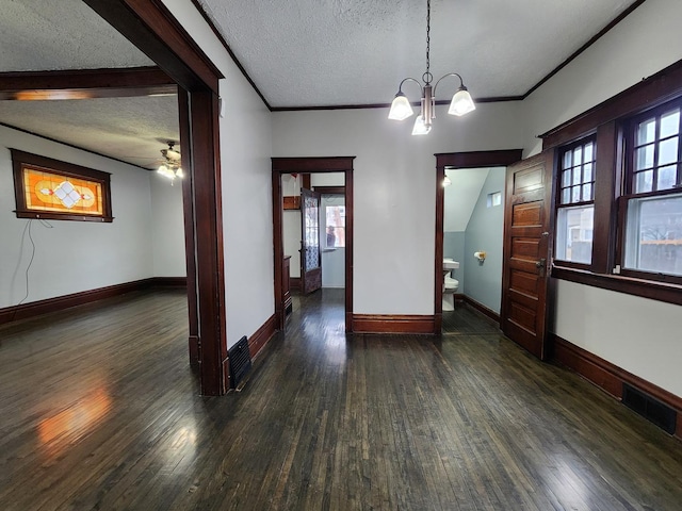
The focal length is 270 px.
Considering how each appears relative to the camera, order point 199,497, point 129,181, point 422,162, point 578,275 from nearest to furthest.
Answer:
point 199,497
point 578,275
point 422,162
point 129,181

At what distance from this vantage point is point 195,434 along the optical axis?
68.1 inches

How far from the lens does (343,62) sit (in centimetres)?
253

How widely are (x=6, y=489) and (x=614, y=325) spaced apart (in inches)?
153

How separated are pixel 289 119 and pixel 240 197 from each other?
151 centimetres

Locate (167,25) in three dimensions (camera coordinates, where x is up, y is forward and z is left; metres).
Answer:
(1.29, 1.53, 0.97)

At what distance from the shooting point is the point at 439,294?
3.40 meters

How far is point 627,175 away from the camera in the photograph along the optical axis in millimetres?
2084

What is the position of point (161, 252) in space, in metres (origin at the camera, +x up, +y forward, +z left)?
(0.06, 6.43, 4.24)

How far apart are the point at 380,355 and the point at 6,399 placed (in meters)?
3.09

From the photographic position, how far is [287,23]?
6.77 ft

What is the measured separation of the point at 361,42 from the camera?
7.45ft

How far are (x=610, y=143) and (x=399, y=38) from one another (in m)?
1.86

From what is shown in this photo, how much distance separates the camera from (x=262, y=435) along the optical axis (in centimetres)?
171

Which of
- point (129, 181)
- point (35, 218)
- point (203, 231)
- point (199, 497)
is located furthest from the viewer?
point (129, 181)

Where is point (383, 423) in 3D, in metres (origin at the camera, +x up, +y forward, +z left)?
(-1.12, 1.83, -0.28)

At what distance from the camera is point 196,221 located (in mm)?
2082

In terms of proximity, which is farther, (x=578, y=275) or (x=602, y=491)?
(x=578, y=275)

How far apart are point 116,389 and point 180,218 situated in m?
4.93

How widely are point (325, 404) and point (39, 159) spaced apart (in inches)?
220

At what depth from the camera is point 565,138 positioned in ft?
8.41

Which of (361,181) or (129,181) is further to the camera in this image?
(129,181)

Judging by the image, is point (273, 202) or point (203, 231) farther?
point (273, 202)
